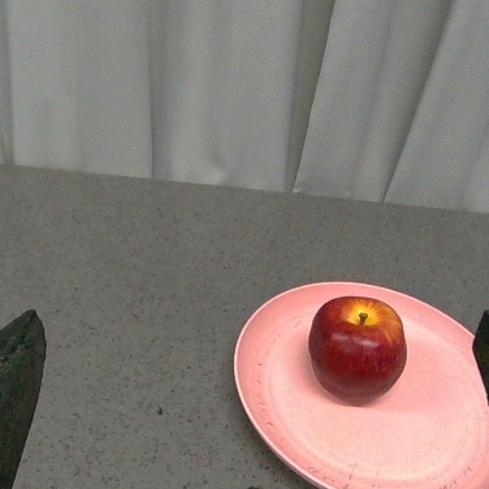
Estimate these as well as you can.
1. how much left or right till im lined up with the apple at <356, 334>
Should be 10.4 cm to the right.
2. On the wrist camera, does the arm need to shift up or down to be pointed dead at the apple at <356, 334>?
Down, in its own frame.
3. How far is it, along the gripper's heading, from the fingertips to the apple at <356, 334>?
Looks like 22.4 cm.
